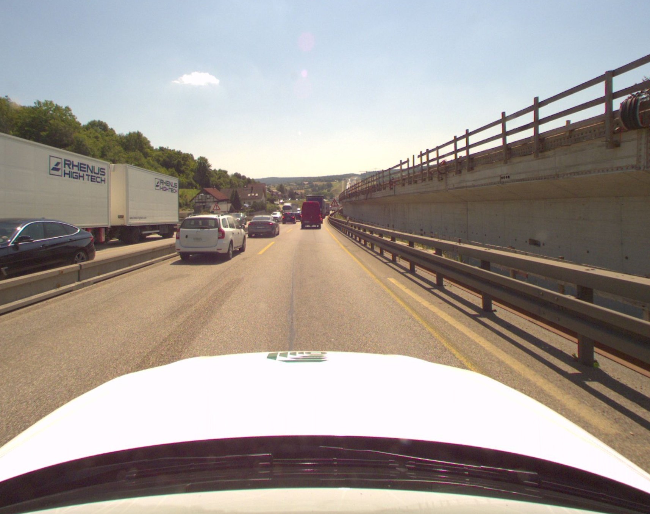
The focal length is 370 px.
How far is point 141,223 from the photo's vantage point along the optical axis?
1890 cm

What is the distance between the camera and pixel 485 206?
16613mm

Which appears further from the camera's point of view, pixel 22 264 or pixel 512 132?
pixel 512 132

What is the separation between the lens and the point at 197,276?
8.88 meters

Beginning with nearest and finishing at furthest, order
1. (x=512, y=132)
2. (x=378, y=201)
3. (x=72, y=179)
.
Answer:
(x=512, y=132), (x=72, y=179), (x=378, y=201)

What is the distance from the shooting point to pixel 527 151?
11658 millimetres

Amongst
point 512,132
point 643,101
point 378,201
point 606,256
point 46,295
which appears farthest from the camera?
point 378,201

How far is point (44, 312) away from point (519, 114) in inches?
518

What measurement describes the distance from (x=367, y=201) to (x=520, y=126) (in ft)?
103

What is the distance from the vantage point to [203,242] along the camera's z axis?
35.5 feet

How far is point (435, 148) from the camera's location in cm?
1867

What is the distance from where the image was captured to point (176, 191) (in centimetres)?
2395

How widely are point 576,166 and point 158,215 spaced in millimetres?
19999

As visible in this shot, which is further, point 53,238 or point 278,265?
point 278,265

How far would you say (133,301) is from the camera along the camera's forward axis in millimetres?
6294

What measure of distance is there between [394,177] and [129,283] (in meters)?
22.2

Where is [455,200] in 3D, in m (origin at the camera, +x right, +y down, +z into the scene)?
(6.59, -2.88, 19.22)

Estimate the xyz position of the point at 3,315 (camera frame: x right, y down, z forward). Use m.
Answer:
(-5.03, 0.91, 5.46)

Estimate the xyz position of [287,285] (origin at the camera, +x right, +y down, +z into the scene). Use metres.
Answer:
(-0.81, 0.59, 7.75)

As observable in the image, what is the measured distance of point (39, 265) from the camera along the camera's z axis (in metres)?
7.59

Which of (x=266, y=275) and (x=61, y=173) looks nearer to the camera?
(x=266, y=275)

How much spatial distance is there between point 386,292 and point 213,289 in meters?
3.41

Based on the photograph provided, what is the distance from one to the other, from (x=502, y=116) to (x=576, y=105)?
3099 mm
